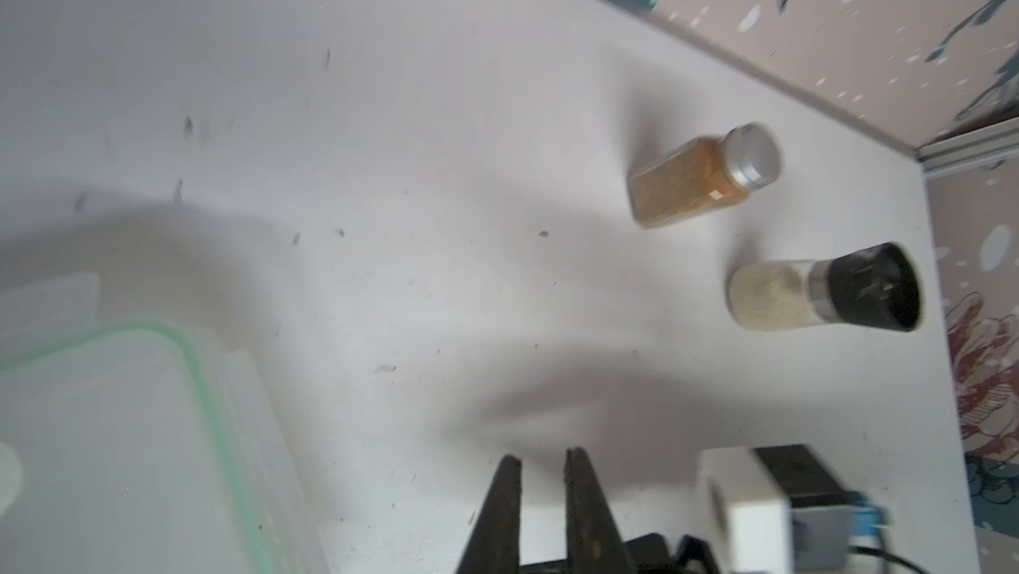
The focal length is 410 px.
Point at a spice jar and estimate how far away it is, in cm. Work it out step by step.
Location: (708, 176)
Edges: (629, 195), (779, 153)
Size in the image = √((779 - 629)² + (195 - 153)²) = 156 px
Actual size ≈ 11.8 cm
Depth = focal length · actual size / size in the image = 410 · 11.8 / 156 = 31.0 cm
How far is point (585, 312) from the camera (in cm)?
32.8
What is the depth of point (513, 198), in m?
0.319
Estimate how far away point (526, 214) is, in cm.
32.1
